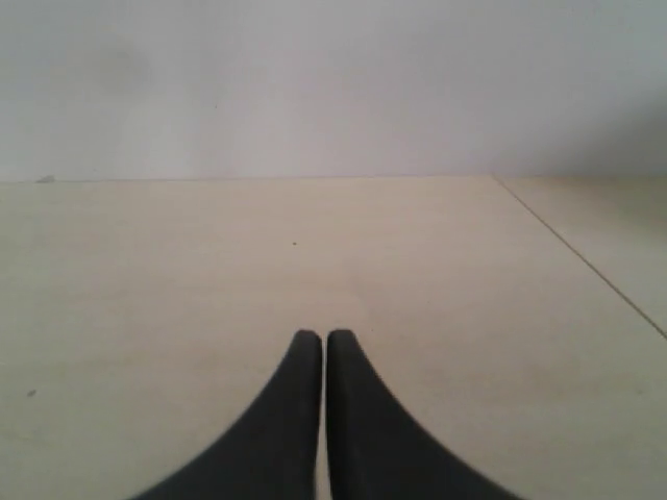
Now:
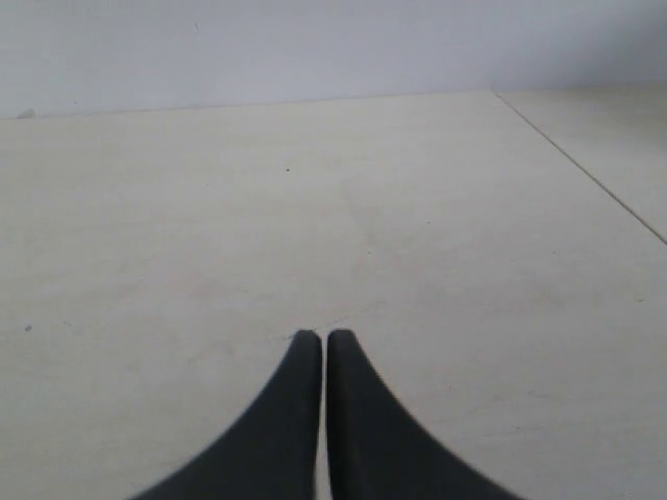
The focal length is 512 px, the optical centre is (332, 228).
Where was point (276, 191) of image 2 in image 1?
[282, 264]
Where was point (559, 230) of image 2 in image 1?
[557, 317]
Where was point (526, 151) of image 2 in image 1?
[525, 236]
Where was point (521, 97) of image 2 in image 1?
[520, 183]
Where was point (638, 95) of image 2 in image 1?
[633, 186]
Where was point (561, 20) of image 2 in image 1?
[557, 114]
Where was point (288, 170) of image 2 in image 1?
[294, 243]
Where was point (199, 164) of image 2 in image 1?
[208, 234]
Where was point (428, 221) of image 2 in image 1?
[429, 301]
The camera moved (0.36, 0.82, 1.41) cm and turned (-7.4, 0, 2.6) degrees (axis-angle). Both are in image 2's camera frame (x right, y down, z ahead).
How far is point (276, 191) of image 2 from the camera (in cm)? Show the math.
Match in image 1: (282, 264)
Lens distortion: small
Without the rotation = (282, 264) rotated by (7.4, 0, -2.6) degrees = (282, 200)
Parallax in y = 200 - 191 = 9 px, too small to triangulate
Depth ≈ 49.2 cm
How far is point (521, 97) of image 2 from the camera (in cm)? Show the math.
Match in image 1: (520, 183)
Lens distortion: small
Without the rotation = (520, 183) rotated by (7.4, 0, -2.6) degrees = (520, 106)
Parallax in y = 106 - 97 = 9 px, too small to triangulate
Depth ≈ 68.7 cm
